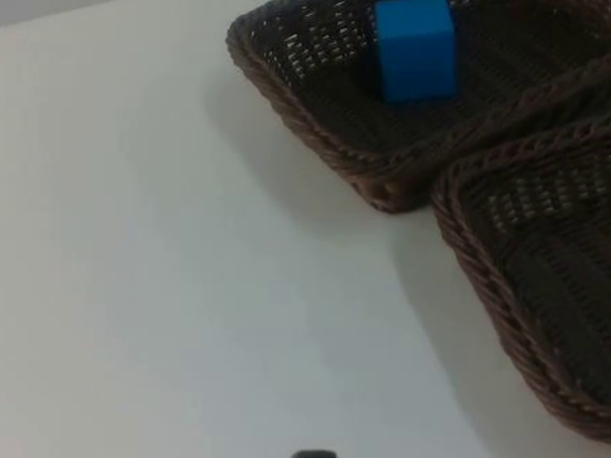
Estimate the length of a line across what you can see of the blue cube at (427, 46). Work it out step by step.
Actual span ~ 5.0 cm
Opposite edges: (378, 52), (454, 44)
Span in pixels = sqrt((454 - 378)**2 + (52 - 44)**2) = 76 px
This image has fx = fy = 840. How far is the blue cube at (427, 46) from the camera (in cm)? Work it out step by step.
Distance = focal length * actual span / span in pixels = 840 * 5.0 / 76 = 55.3 cm
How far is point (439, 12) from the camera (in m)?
0.559
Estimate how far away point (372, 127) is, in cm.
56.8
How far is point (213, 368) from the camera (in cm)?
47.3
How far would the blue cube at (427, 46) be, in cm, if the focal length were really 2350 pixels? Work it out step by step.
Distance = focal length * actual span / span in pixels = 2350 * 5.0 / 76 = 154.6 cm
